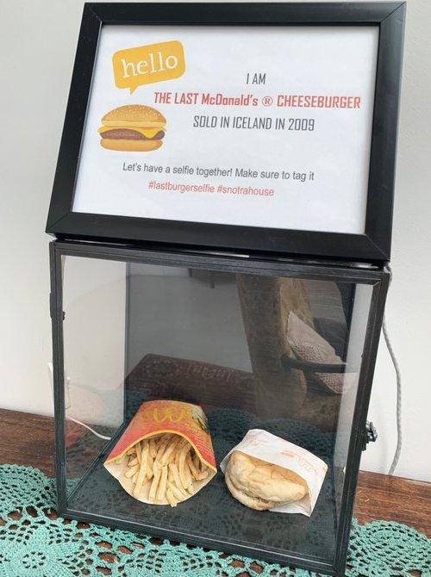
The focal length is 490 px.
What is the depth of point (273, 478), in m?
0.685
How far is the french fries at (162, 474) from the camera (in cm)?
72.9
